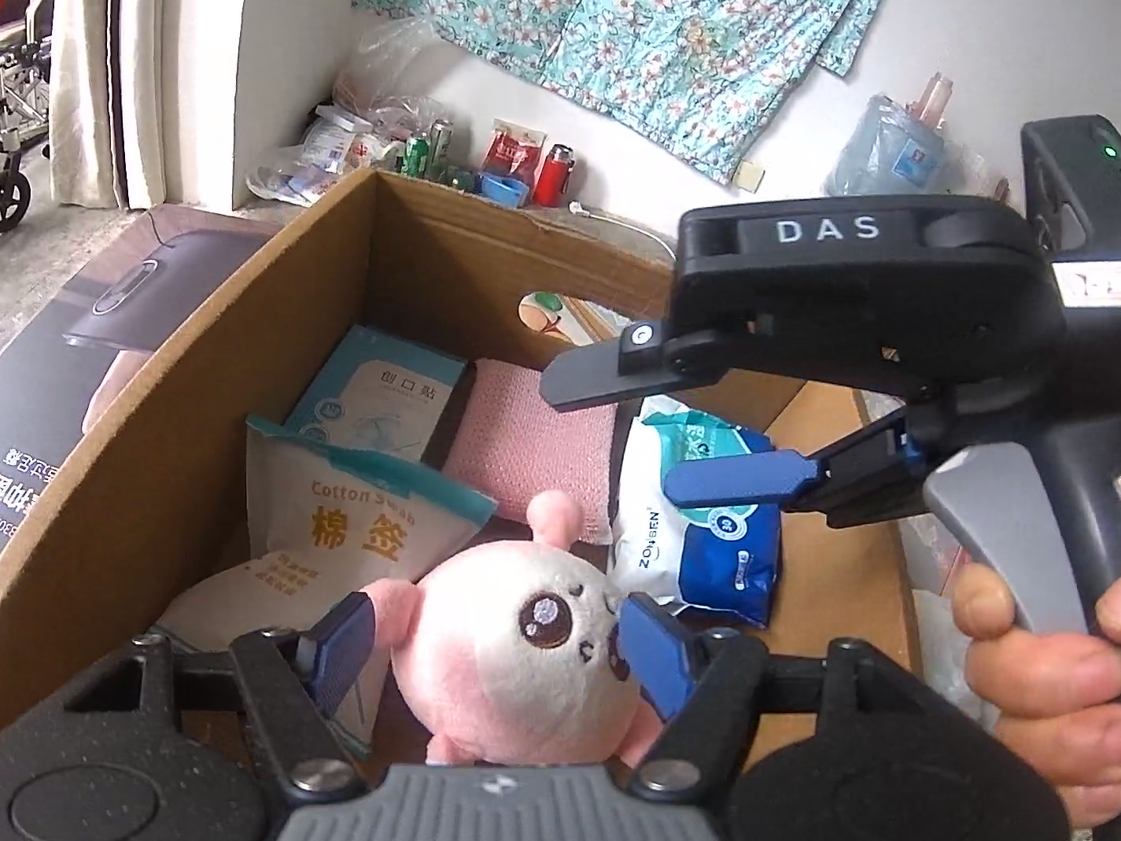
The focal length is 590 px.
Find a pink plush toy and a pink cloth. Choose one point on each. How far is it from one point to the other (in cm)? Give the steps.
Pink plush toy: pixel (507, 659), depth ≈ 17.1 cm
Pink cloth: pixel (515, 450), depth ≈ 31.2 cm
Difference across the image ≈ 6.7 cm
Depth difference = 31.2 - 17.1 = 14.1 cm
Distance = √(difference across the image² + depth difference²) = √(6.7² + 14.1²) = 15.6 cm
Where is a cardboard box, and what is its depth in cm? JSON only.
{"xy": [139, 514], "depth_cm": 17.6}
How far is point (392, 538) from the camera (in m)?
0.231
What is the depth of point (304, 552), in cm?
22.1
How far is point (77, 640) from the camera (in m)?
0.148
